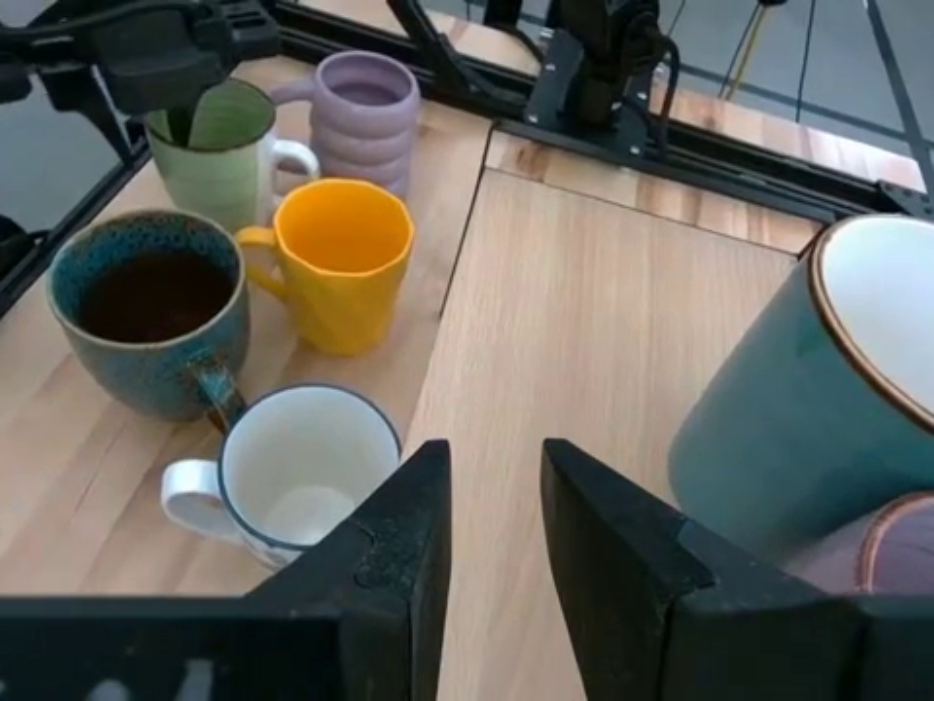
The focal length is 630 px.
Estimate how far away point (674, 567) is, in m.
0.063
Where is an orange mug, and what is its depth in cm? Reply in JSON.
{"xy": [337, 236], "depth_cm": 44.0}
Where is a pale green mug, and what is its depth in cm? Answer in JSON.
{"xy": [216, 172], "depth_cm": 42.5}
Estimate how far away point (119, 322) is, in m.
0.381
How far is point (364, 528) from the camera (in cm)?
7.2
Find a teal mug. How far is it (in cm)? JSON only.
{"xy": [146, 289], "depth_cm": 38.7}
